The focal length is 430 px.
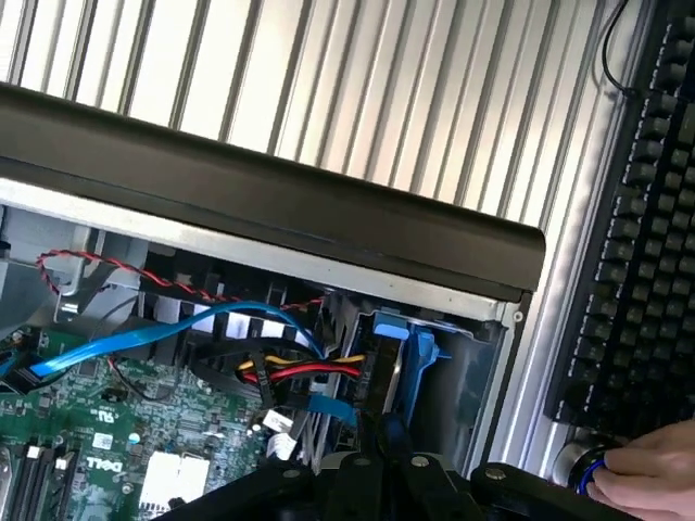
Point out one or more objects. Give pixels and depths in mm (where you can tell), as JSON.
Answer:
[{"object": "blue data cable", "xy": [164, 331]}, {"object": "black keyboard", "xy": [635, 238], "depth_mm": 350}]

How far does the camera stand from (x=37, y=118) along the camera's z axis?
170 millimetres

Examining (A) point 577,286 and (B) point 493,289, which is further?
(A) point 577,286

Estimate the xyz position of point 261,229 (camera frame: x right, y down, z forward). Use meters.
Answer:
(-0.036, -0.015, 0.181)

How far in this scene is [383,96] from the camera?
1.161 ft

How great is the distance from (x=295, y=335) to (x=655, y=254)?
0.999ft

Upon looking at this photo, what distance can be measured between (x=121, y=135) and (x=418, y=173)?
244 millimetres

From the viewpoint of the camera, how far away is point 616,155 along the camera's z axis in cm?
37.2

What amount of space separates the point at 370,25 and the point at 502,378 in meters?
0.297

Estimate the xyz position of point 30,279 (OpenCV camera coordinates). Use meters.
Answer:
(-0.190, 0.008, 0.254)

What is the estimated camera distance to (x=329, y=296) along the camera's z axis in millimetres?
253

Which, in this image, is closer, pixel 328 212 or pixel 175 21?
pixel 328 212

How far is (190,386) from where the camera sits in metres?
0.329

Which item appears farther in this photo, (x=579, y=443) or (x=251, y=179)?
(x=579, y=443)

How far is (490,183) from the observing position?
0.368 metres

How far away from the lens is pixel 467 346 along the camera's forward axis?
0.782 ft

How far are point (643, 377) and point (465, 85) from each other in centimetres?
29.0

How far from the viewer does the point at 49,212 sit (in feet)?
0.562
